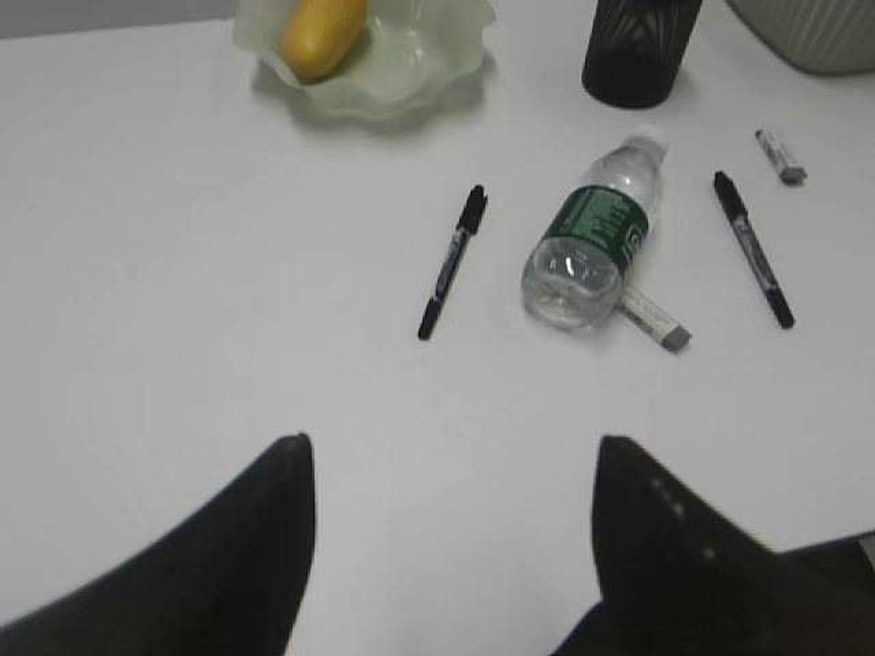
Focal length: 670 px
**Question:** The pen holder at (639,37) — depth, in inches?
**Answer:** 20.6 inches from the camera.

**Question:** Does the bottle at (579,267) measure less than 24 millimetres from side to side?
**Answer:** no

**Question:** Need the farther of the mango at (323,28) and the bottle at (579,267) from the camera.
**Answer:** It would be the mango.

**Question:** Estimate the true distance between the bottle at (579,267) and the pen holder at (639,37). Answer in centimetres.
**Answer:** roughly 23.3 centimetres

